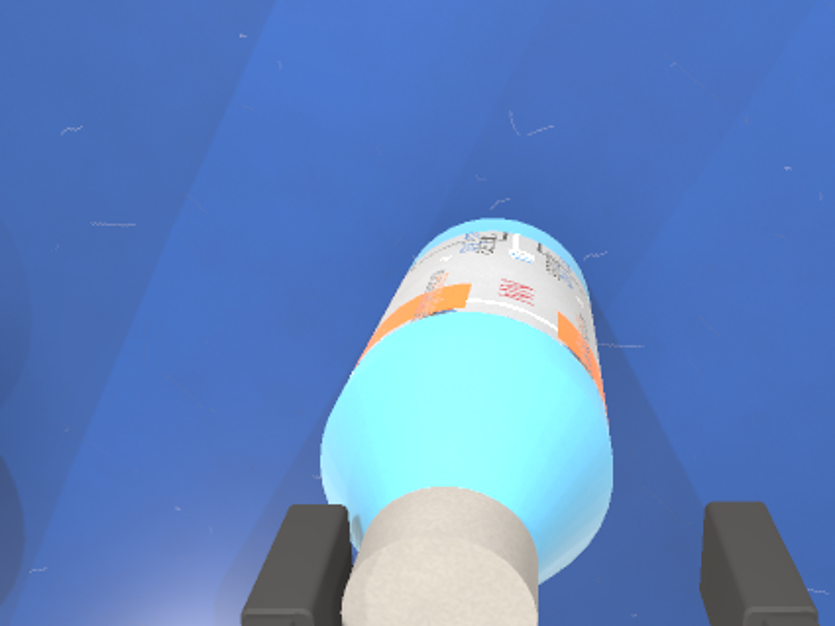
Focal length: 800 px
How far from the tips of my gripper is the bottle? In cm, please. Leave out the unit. 2.3
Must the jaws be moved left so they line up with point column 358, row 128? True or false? True
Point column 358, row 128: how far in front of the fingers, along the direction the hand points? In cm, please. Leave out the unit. 11.7
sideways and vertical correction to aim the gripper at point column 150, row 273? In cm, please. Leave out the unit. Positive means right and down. (-11.8, -1.0)
